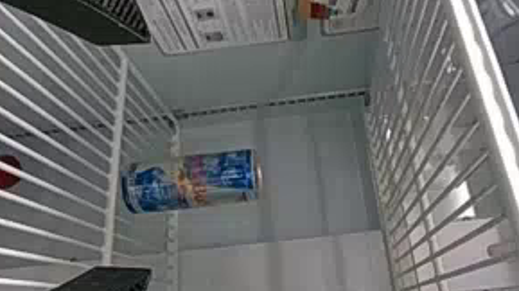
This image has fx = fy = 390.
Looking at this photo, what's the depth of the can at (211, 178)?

About 37.2 centimetres.

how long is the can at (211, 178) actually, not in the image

About 13.2 centimetres.

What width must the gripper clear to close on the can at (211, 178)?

About 4.9 centimetres.

